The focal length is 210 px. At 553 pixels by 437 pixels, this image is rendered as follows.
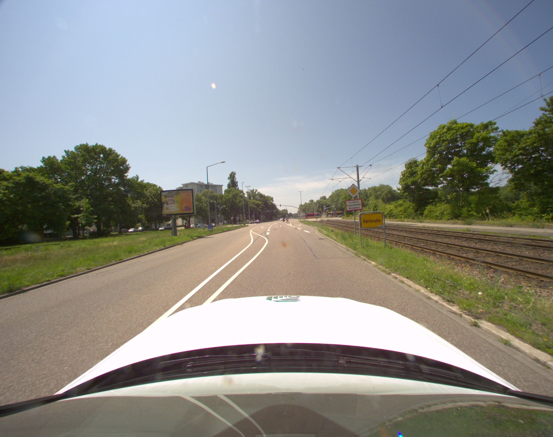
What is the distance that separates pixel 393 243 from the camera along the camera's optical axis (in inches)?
417

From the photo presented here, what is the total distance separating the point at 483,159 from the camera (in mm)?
21294

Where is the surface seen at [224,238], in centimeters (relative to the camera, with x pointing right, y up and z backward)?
(-530, -196, -1957)

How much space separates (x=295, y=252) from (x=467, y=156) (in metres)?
24.9

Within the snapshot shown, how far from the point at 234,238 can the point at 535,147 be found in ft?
76.8

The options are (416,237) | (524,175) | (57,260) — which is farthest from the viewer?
(524,175)

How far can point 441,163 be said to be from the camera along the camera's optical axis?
928 inches

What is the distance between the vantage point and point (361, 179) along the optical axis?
2444 cm

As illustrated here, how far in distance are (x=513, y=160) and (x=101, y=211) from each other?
2364 inches

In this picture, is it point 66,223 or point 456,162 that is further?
point 66,223

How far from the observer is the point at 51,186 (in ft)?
91.4

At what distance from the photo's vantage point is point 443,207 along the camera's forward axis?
25.7m

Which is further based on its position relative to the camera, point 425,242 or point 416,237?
point 416,237

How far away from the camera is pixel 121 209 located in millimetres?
49309

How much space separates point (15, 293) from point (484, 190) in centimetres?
3218

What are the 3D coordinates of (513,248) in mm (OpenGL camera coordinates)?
(8519, -1124, -7550)

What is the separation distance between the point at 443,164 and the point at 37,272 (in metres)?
31.8

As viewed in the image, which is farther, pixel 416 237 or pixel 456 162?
pixel 456 162

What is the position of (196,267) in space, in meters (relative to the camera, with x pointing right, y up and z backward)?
(-2.73, -1.63, -6.74)

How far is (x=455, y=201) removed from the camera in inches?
916

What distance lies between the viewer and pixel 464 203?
21938mm

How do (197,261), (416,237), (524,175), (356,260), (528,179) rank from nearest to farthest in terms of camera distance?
1. (356,260)
2. (197,261)
3. (416,237)
4. (524,175)
5. (528,179)

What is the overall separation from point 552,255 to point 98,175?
2594 inches
